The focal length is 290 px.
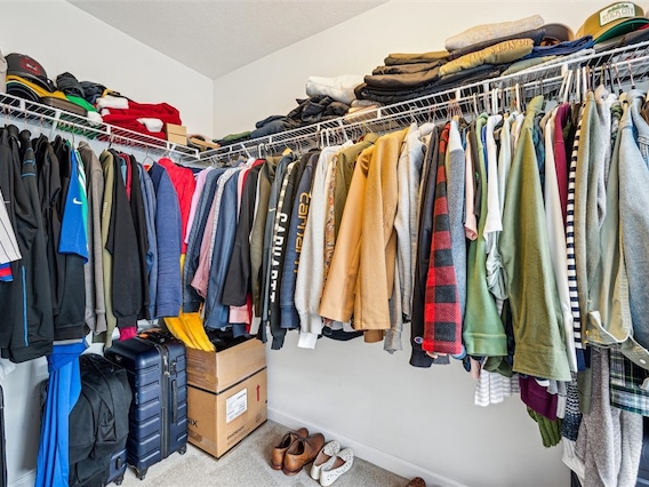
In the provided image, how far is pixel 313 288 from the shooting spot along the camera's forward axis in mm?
962

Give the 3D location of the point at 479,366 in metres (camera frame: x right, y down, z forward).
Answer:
(0.45, 0.36, 0.86)

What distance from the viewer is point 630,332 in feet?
2.09

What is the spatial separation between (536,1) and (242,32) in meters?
1.56

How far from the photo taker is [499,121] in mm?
885

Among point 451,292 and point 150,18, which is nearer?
point 451,292

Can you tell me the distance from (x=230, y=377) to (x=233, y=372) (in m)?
0.04

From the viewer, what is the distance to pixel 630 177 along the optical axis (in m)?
0.67

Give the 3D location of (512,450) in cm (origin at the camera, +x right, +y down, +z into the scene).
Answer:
(82, 91, 131)

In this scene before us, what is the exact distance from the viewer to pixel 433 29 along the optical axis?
1487 mm

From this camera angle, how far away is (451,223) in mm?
784

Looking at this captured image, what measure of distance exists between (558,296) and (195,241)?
4.20 ft

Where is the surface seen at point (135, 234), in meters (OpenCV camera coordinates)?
(-0.79, -0.03, 1.16)

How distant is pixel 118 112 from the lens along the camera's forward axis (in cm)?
149

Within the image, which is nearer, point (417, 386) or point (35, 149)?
point (35, 149)

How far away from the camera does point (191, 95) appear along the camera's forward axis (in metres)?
2.21

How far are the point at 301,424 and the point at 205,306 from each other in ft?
3.95

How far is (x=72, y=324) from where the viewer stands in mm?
982

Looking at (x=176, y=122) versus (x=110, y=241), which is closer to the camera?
(x=110, y=241)

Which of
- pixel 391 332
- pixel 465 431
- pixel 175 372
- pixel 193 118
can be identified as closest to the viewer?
pixel 391 332

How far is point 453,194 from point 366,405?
1360 mm

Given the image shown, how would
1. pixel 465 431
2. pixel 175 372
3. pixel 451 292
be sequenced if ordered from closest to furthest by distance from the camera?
pixel 451 292 < pixel 465 431 < pixel 175 372

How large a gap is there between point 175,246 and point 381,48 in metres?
1.52
